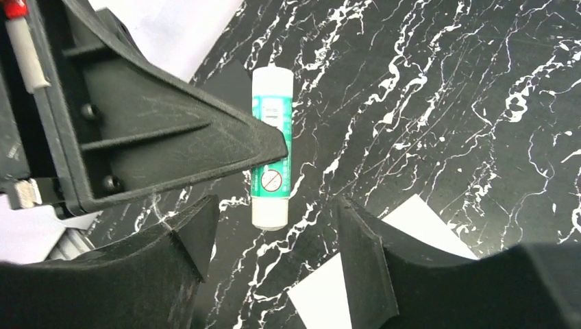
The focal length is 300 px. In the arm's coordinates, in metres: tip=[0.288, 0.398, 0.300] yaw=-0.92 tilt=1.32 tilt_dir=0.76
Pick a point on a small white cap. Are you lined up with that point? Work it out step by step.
Small white cap: pixel (269, 207)
Spot straight below the gripper: (275, 202)
Offset right in the picture ≈ 0.002 m
Offset up in the picture ≈ -0.005 m
Picture right, in the arm's axes = (cos(yaw), sin(yaw)) = (cos(-0.92), sin(-0.92)) = (0.606, -0.796)
Picture up, in the arm's axes = (-sin(yaw), cos(yaw)) = (0.796, 0.606)
Move = offset right × picture right + offset up × picture up = 0.002 × (0.606, -0.796) + (-0.005) × (0.796, 0.606) = (-0.003, -0.005) m
New position = tip + move = (0.288, 0.398) + (-0.003, -0.005) = (0.285, 0.393) m
Length of the move = √((-0.003)² + (-0.005)²) = 0.006 m
Lined up (within 0.02 m)? 0.006 < 0.02, so yes
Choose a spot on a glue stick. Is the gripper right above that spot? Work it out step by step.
Glue stick: pixel (271, 77)
Spot straight below the gripper: (275, 202)
Offset right in the picture ≈ 0.013 m
Offset up in the picture ≈ 0.049 m
Picture right, in the arm's axes = (cos(yaw), sin(yaw)) = (cos(-0.92), sin(-0.92)) = (0.606, -0.796)
Picture up, in the arm's axes = (-sin(yaw), cos(yaw)) = (0.796, 0.606)
Move = offset right × picture right + offset up × picture up = 0.013 × (0.606, -0.796) + 0.049 × (0.796, 0.606) = (0.047, 0.019) m
New position = tip + move = (0.288, 0.398) + (0.047, 0.019) = (0.335, 0.417) m
Length of the move = √(0.047² + 0.019²) = 0.051 m
Lined up (within 0.02 m)? 0.051 ≥ 0.02, so no
